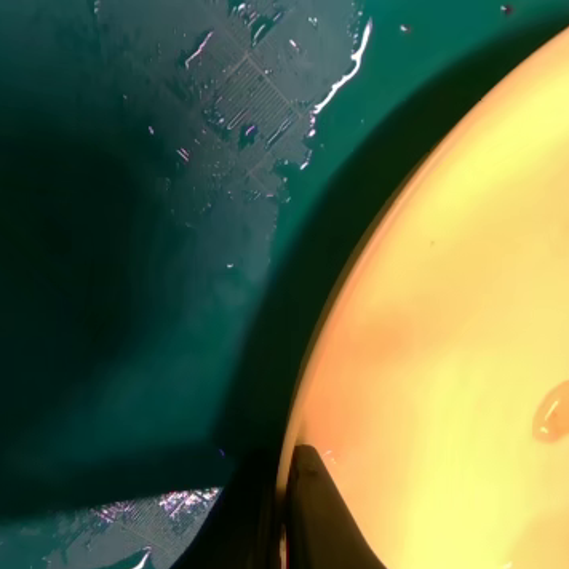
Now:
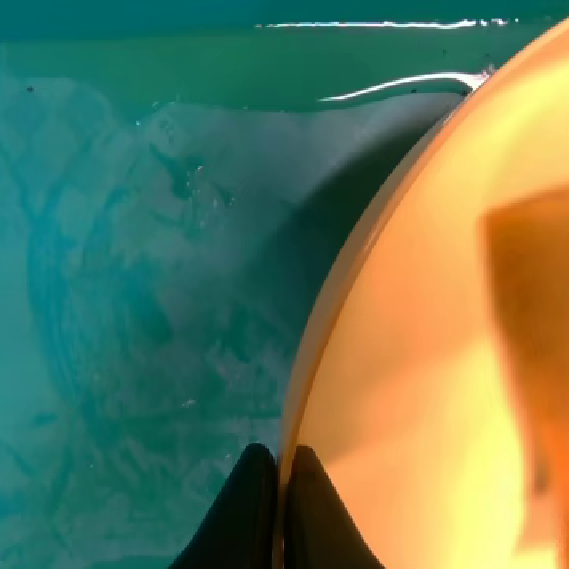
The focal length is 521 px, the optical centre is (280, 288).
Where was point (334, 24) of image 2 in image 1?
out of view
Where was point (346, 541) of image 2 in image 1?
on the gripper
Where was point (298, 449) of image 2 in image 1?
on the gripper
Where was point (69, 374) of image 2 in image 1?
out of view
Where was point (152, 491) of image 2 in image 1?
out of view
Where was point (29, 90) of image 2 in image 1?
out of view
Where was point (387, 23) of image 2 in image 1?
out of view
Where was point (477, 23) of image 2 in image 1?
out of view
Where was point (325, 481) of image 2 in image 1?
on the gripper
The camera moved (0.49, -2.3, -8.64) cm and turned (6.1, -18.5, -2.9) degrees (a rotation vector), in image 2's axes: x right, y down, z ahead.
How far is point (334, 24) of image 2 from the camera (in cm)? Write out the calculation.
Same point in image 1: out of view, so can't triangulate
Estimated depth ≈ 15.5 cm
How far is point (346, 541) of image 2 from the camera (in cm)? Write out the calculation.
Same point in image 1: it moves with the camera, so can't triangulate
Estimated depth ≈ 6.1 cm
